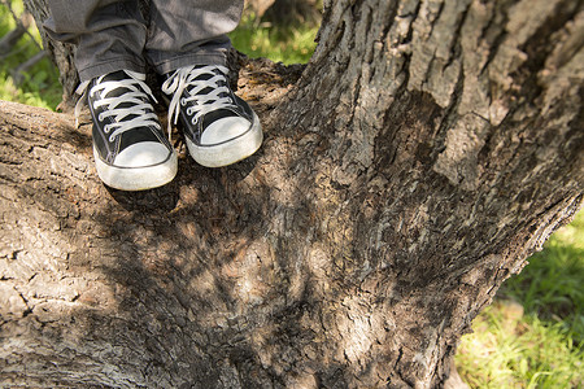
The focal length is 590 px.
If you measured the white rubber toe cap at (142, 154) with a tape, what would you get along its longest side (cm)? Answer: 7.2
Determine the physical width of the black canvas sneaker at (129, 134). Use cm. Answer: 9.4
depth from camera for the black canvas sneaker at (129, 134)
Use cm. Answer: 81.0
